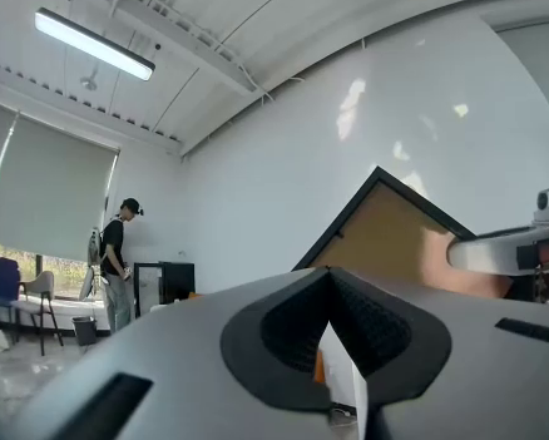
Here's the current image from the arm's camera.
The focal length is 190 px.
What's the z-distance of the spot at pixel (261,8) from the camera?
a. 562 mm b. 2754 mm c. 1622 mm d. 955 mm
d
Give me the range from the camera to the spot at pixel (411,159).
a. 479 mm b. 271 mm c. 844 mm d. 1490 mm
c
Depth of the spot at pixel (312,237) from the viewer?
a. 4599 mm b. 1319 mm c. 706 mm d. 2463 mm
b
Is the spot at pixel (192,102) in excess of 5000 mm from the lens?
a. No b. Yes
a
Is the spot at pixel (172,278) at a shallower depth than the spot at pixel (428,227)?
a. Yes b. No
b
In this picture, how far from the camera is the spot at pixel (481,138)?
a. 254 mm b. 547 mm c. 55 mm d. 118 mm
b
